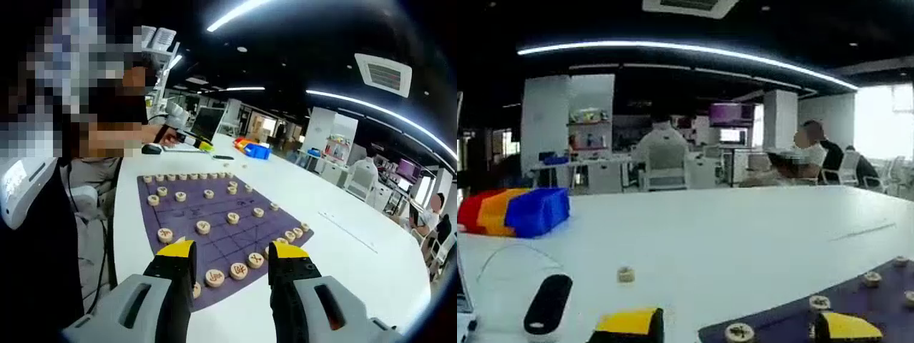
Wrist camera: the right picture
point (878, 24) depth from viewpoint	219.4 cm
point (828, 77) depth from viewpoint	440.9 cm
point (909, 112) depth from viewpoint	345.1 cm
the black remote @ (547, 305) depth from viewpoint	23.1 cm
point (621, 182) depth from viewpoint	304.6 cm
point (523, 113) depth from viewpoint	429.7 cm
